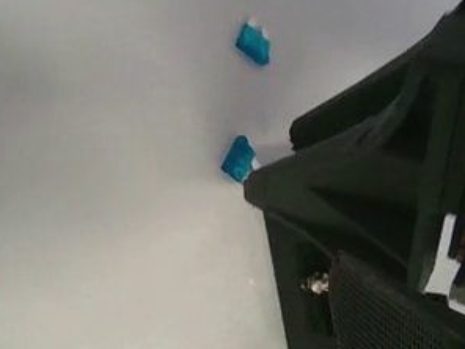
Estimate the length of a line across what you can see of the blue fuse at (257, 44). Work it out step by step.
Actual size ≈ 1.8 cm
Opposite edges: (240, 30), (269, 55)
Apparent size = √((269 − 240)² + (55 − 30)²) = 38 px
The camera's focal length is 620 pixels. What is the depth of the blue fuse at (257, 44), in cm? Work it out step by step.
Depth = focal length × actual size ÷ apparent size = 620 × 1.8 ÷ 38 = 29.4 cm
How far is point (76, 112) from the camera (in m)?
0.23
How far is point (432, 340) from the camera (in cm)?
9.5
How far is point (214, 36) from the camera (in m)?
0.28
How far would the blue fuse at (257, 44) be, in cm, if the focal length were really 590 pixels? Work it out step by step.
Depth = focal length × actual size ÷ apparent size = 590 × 1.8 ÷ 38 = 27.9 cm
